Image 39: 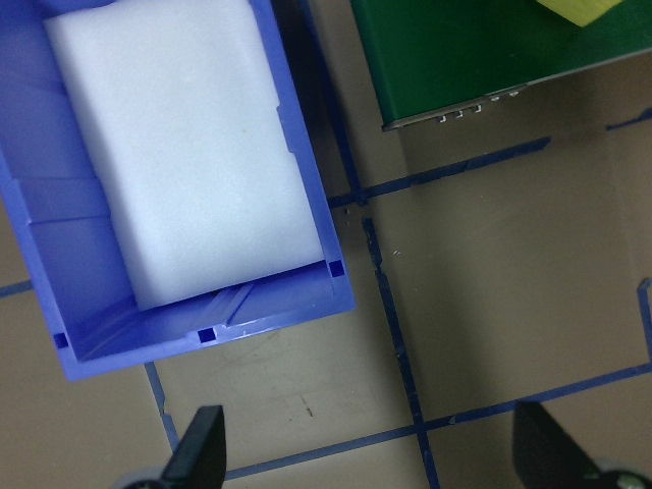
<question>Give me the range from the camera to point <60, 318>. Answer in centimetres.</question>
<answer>31.0</answer>
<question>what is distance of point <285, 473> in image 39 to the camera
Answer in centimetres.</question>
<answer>47.4</answer>
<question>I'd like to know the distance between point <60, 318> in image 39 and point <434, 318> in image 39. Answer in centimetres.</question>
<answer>31.3</answer>
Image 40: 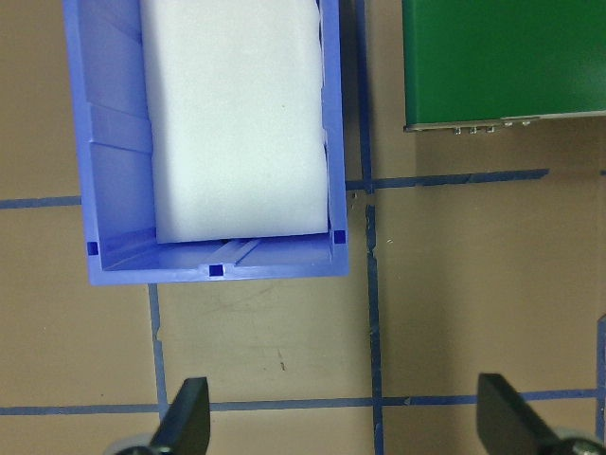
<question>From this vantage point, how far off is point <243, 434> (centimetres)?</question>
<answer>49.3</answer>
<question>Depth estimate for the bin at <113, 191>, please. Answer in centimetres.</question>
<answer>35.9</answer>
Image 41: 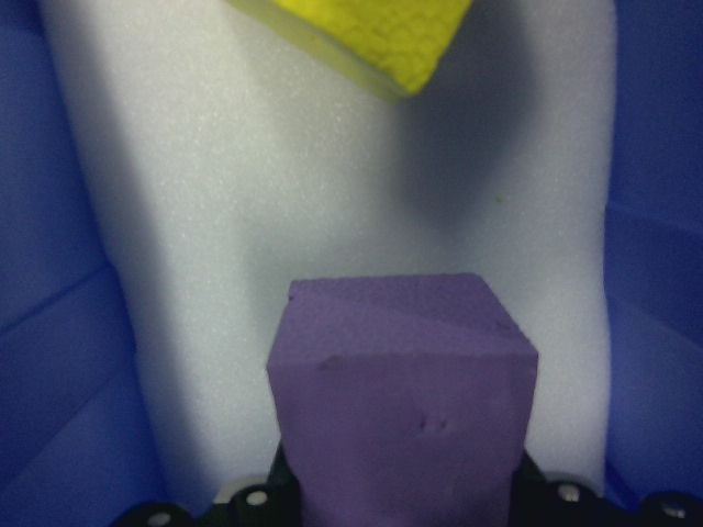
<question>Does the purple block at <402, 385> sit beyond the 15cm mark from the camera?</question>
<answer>No</answer>
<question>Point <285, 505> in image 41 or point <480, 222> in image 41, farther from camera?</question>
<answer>point <480, 222> in image 41</answer>
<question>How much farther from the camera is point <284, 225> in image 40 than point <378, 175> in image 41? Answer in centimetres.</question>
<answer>26.4</answer>
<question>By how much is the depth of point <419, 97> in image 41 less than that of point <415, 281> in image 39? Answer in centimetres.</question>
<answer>28.9</answer>
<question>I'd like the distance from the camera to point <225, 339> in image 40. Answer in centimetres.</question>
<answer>48.3</answer>
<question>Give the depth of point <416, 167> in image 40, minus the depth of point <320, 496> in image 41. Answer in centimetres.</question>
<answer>33.1</answer>
